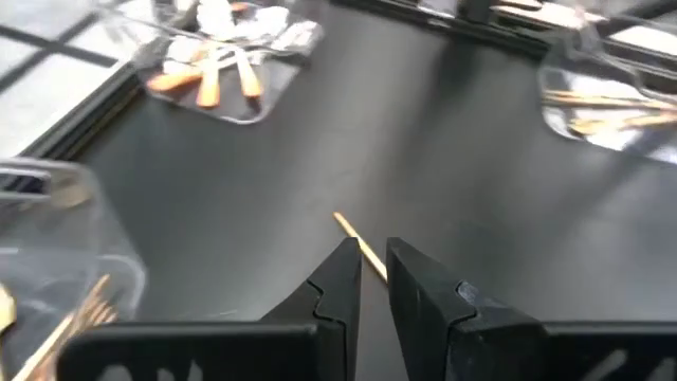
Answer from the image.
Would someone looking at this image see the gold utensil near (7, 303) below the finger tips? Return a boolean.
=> true
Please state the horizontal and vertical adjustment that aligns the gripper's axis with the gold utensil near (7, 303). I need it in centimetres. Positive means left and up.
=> 25.2, -10.3
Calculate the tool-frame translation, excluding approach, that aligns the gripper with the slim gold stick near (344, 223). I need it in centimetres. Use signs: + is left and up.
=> 0.9, -7.9
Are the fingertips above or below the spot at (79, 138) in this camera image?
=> below
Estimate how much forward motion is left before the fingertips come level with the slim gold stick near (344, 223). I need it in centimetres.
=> 19.2
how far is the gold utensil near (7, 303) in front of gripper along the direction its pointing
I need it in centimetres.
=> 10.6
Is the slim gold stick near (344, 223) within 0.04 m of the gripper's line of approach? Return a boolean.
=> false
